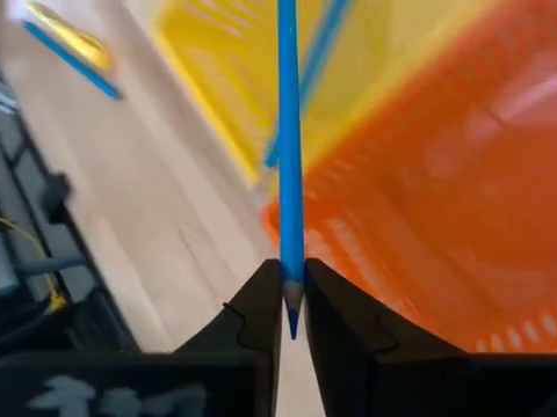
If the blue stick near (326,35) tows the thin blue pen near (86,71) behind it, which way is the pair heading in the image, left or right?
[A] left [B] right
B
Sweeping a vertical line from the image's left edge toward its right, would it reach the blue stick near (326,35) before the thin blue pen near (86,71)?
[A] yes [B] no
B
